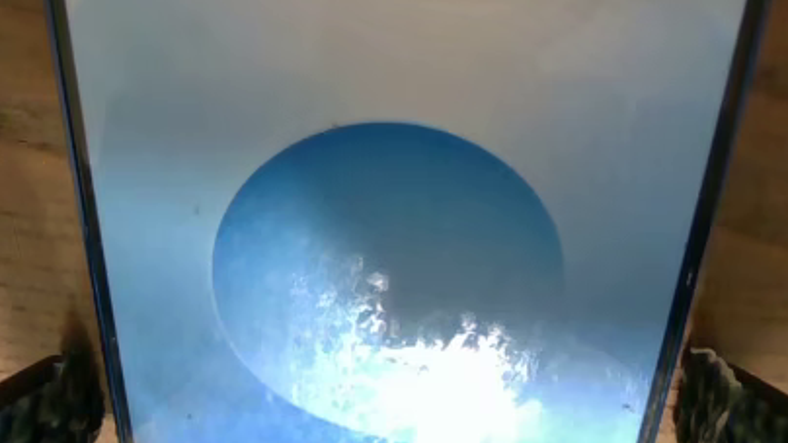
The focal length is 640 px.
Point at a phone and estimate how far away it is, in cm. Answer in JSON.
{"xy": [406, 43], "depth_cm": 6.8}
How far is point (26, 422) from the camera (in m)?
0.08
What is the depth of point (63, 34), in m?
0.07
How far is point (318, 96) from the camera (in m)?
0.07
